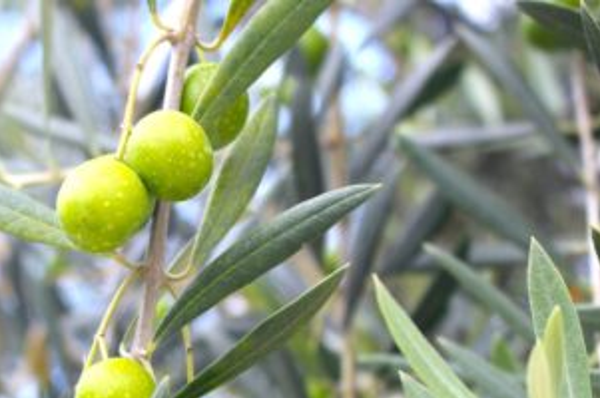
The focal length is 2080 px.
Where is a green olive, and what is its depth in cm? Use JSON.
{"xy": [102, 203], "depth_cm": 41.5}
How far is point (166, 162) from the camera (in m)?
0.42
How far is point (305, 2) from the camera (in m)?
0.44
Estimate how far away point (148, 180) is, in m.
0.42
